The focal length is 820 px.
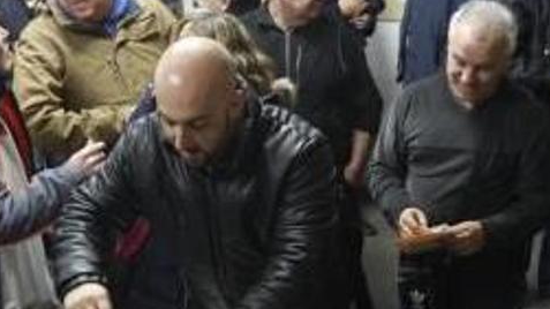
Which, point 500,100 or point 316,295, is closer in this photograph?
point 316,295

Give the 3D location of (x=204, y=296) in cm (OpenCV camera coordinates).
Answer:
(-16, 33, 196)

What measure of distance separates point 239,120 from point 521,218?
872 mm

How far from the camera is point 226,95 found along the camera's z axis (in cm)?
173

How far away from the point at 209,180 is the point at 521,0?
2052mm

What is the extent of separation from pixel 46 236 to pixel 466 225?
119cm

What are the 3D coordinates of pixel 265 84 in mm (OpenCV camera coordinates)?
(-23, -182, 2165)

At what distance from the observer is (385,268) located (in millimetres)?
4037

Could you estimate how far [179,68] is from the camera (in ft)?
5.54

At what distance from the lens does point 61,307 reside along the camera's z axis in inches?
86.7

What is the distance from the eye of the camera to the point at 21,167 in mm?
2241

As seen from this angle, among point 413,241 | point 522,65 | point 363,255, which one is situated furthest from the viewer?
point 363,255

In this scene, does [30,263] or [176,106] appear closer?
[176,106]

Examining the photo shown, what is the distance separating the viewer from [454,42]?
2.17m

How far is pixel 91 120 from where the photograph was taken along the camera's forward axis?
7.96 ft

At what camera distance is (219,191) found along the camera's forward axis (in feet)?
5.94

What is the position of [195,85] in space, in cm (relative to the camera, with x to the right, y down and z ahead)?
(-16, -14, 168)

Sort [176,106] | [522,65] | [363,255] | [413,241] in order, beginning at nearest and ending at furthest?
[176,106] < [413,241] < [522,65] < [363,255]

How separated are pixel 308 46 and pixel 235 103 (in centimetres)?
129

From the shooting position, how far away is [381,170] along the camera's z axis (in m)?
2.43

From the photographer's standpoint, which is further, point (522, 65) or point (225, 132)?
point (522, 65)

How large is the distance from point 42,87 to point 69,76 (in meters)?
0.09

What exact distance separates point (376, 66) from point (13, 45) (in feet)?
7.27
